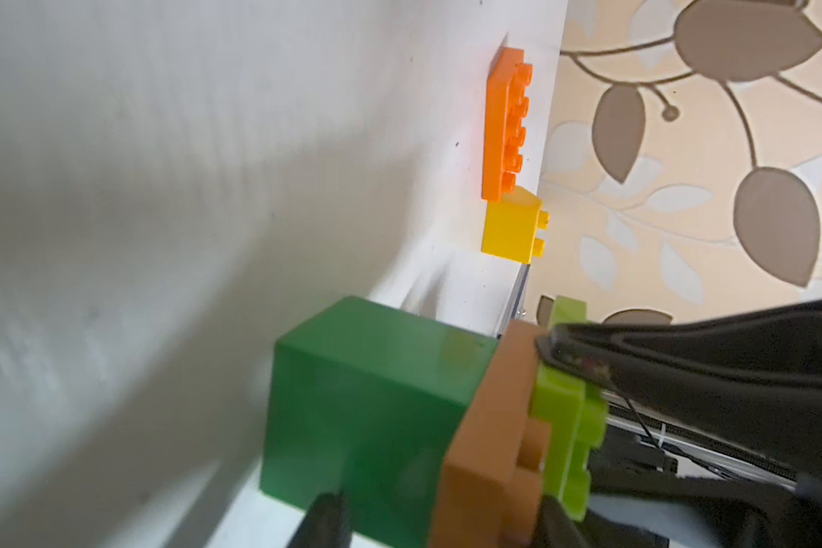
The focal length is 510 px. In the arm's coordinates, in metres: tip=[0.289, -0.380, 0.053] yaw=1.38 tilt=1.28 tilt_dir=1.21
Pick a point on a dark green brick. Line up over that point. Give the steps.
Dark green brick: at (363, 402)
Going straight down, the gripper lands at: (392, 506)
Offset right in the picture ≈ 0.007 m, ignoring height (the point only appears left of the landing spot because of the viewpoint)
Offset up in the picture ≈ 0.018 m
Picture right, in the arm's axes = (cos(yaw), sin(yaw)) = (cos(1.38), sin(1.38)) = (0.190, 0.982)
Picture up, in the arm's axes = (-sin(yaw), cos(yaw)) = (-0.982, 0.190)
Move = offset right × picture right + offset up × picture up = 0.007 × (0.190, 0.982) + 0.018 × (-0.982, 0.190) = (-0.016, 0.010) m
Goal = tip + move = (0.289, -0.380) + (-0.016, 0.010) = (0.273, -0.370) m
Length of the move = √((-0.016)² + 0.010²) = 0.019 m
Lined up already (within 0.02 m)? 0.019 < 0.02, so yes
